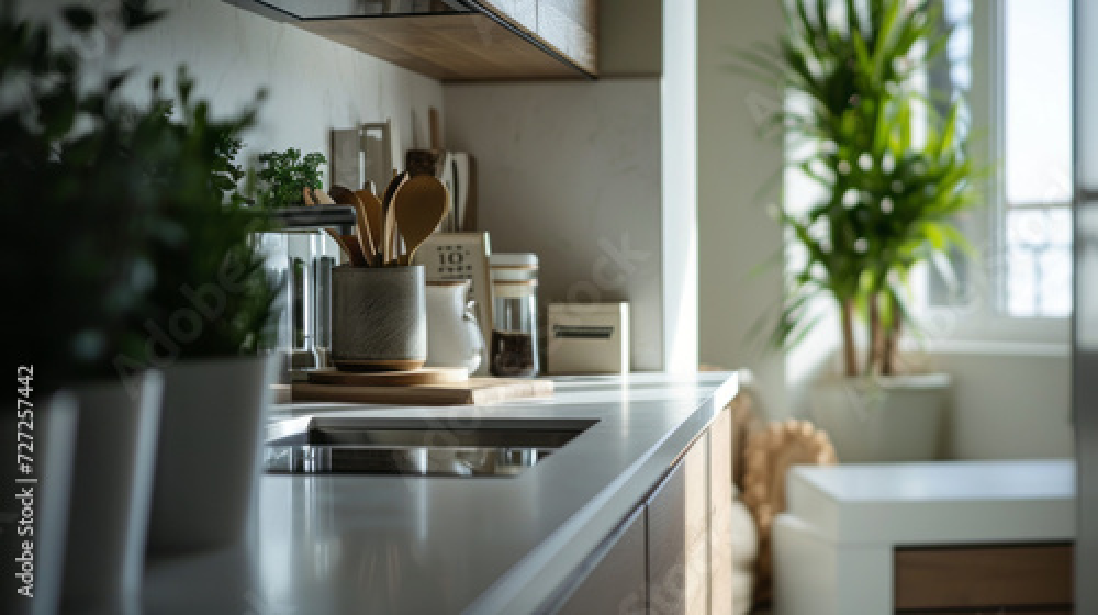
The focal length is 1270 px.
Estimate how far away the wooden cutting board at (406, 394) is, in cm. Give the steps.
Edge pixels: (291, 396), (553, 389)
Actual span ~ 36.7 cm
Span in the image = sqrt((553 - 291)**2 + (396 - 389)**2) = 262 px
Distance = focal length * actual span / span in the image = 1270 * 36.7 / 262 = 177.9 cm
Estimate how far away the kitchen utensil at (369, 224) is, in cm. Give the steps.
Edge pixels: (367, 182), (376, 266)
Actual span ~ 12.1 cm
Span in the image = sqrt((376 - 367)**2 + (266 - 182)**2) = 84 px
Distance = focal length * actual span / span in the image = 1270 * 12.1 / 84 = 182.9 cm
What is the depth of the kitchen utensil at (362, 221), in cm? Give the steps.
Edge pixels: (336, 186), (375, 265)
Actual span ~ 12.6 cm
Span in the image = sqrt((375 - 336)**2 + (265 - 186)**2) = 88 px
Distance = focal length * actual span / span in the image = 1270 * 12.6 / 88 = 181.8 cm
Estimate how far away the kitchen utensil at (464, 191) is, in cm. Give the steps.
Edge pixels: (464, 151), (466, 231)
Actual span ~ 15.4 cm
Span in the image = sqrt((466 - 464)**2 + (231 - 151)**2) = 80 px
Distance = focal length * actual span / span in the image = 1270 * 15.4 / 80 = 244.5 cm
